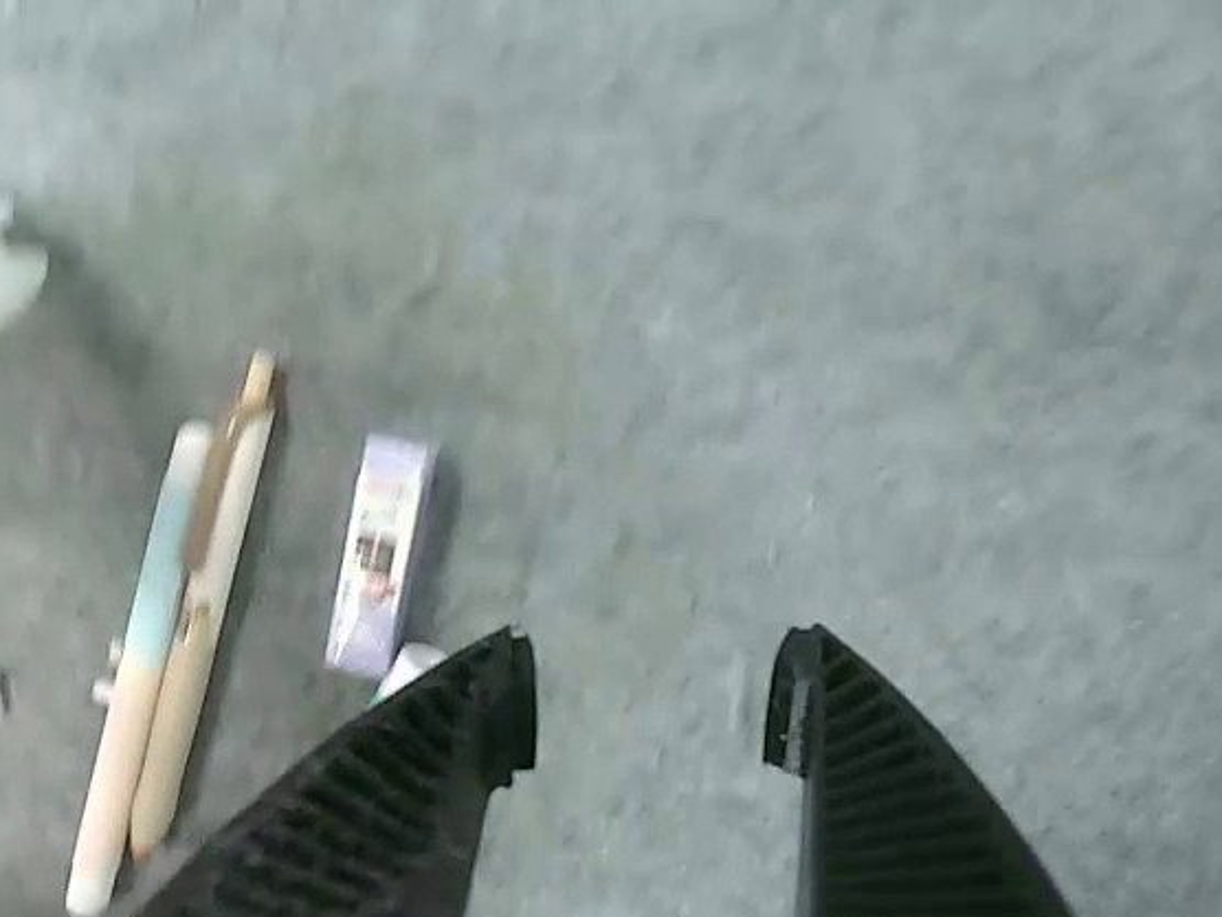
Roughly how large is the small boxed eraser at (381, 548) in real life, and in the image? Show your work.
Physical span: about 6.0 cm
Opposite edges: (357, 673), (402, 440)
Span in pixels = sqrt((402 - 357)^2 + (673 - 440)^2) = 237 px
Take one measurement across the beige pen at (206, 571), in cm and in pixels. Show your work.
Physical span: about 13.8 cm
Opposite edges: (135, 856), (261, 355)
Span in pixels = sqrt((261 - 135)^2 + (856 - 355)^2) = 517 px
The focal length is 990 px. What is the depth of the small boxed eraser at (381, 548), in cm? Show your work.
Distance = focal length * physical span / span in pixels = 990 * 6.0 / 237 = 25.1 cm
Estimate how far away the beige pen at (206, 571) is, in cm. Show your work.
Distance = focal length * physical span / span in pixels = 990 * 13.8 / 517 = 26.4 cm
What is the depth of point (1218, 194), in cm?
23.8
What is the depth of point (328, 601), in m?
0.265
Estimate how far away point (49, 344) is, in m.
0.257
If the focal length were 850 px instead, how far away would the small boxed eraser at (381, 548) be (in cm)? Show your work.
Distance = focal length * physical span / span in pixels = 850 * 6.0 / 237 = 21.5 cm
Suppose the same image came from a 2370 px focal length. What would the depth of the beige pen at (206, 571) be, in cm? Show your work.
Distance = focal length * physical span / span in pixels = 2370 * 13.8 / 517 = 63.3 cm
